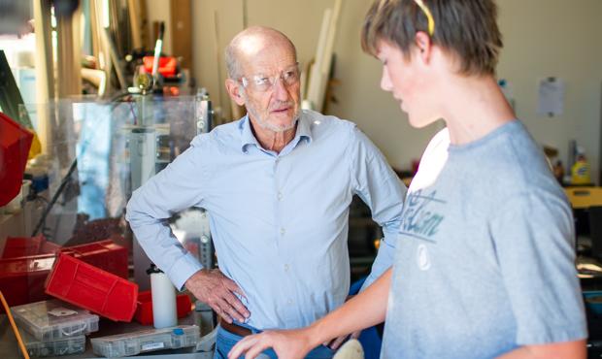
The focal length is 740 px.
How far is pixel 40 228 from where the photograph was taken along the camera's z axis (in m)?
2.90

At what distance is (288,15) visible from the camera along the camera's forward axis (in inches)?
228

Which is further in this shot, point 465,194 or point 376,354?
point 376,354

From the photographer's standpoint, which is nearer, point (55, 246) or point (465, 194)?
point (465, 194)

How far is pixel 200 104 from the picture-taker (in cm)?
281

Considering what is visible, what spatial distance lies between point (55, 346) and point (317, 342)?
1.12m

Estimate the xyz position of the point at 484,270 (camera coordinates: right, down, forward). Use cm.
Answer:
(27, 13, 108)

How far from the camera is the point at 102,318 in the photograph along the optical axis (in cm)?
247

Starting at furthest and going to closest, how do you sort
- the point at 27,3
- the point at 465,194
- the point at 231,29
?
the point at 231,29 > the point at 27,3 > the point at 465,194

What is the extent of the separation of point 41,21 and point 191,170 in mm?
1514

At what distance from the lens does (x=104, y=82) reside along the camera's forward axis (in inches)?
159

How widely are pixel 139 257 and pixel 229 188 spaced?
3.01 feet

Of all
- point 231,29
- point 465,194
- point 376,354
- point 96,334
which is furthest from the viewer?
point 231,29

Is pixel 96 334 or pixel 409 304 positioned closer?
pixel 409 304

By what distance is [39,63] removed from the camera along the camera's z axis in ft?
10.5

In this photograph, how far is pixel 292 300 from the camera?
6.37ft

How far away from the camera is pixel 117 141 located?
9.89ft

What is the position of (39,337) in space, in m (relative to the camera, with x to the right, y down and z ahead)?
(-0.78, 0.47, 2.19)

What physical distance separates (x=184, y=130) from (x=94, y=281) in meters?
0.73

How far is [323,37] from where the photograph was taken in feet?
18.4

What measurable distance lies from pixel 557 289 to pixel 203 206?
1.29 m

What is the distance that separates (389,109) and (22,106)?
369 centimetres

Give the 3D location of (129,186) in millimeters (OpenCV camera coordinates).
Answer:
(-677, 29, 2906)
